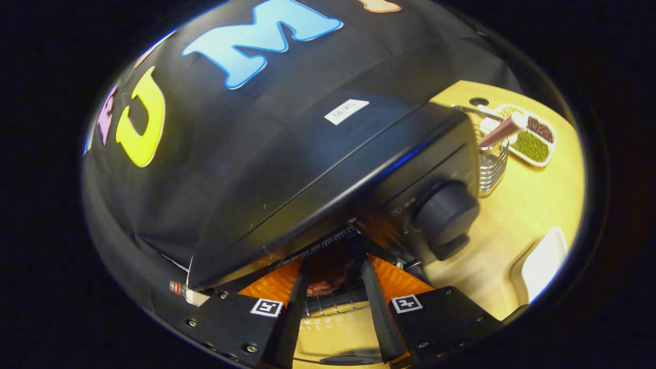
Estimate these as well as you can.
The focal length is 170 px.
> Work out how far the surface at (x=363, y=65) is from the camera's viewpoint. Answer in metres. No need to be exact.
0.29 m
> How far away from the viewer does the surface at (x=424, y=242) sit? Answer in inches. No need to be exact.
4 in
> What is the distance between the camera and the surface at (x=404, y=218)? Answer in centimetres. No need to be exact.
8 cm
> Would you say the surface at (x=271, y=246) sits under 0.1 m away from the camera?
yes
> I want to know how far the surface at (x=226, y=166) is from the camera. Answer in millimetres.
380 mm
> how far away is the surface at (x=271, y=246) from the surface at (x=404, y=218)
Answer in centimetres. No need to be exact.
7 cm
